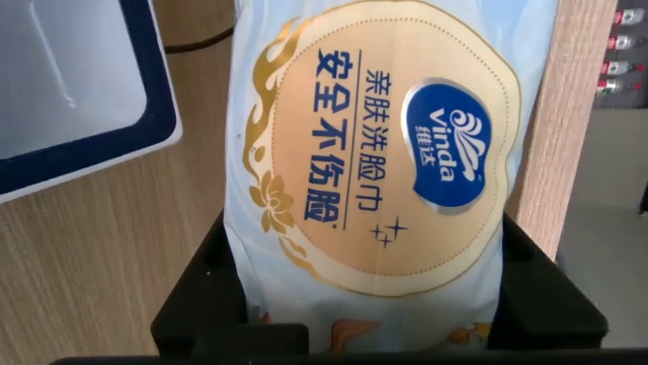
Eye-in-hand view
[request] Give the depth of the point at (194, 213) relative to the camera. Report lengths in metres.
[reply] 0.279
[request] Distance of the point at (188, 107) from camera < 0.2 m?
[reply] No
[request] Guess how far the point at (25, 263) is from the lens. Report lengths in metres.
[reply] 0.176
[request] Find the distance between the point at (47, 214) and the camera. Report lengths in metres.
[reply] 0.181
[request] Tell me how far into the scene the point at (61, 290) sits, measured from the camera. Report lengths in metres.
[reply] 0.194
[request] How far off is the point at (55, 308) from whoever took this picture (metres)?
[reply] 0.193
[request] how far between the point at (47, 214) and the point at (61, 290)
Report lengths in metres.
[reply] 0.048
